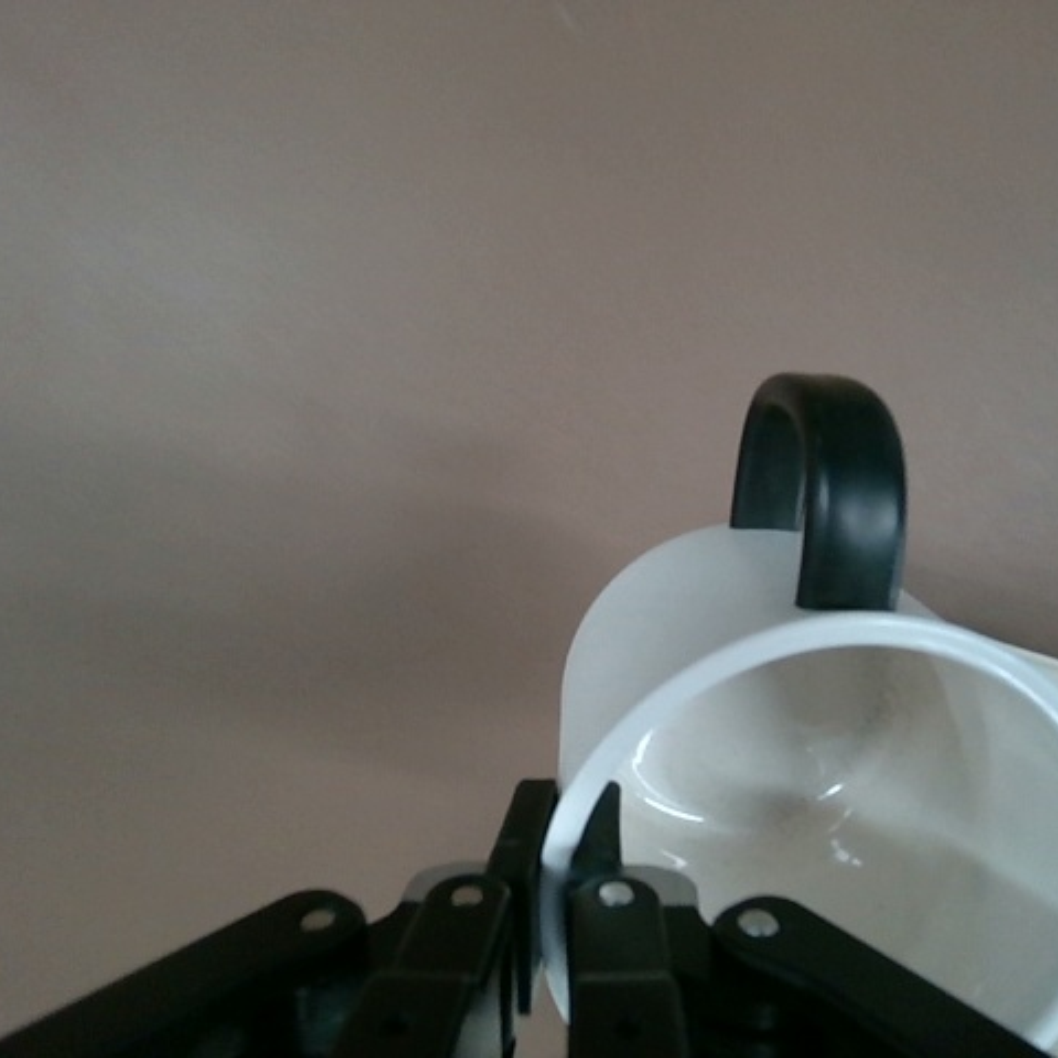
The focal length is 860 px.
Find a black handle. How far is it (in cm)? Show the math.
Location: (818, 452)
Opposite edges: (813, 607), (825, 376)
Apparent size = √((825 - 813)² + (607 - 376)²) = 231 px
Actual size ≈ 3.9 cm
Distance from the camera = focal length · actual size / apparent size = 860 · 3.9 / 231 = 14.5 cm
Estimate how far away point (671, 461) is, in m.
0.361
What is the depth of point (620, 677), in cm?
14.4
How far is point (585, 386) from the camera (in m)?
0.357
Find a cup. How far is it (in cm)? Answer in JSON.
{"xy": [827, 748], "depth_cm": 20.6}
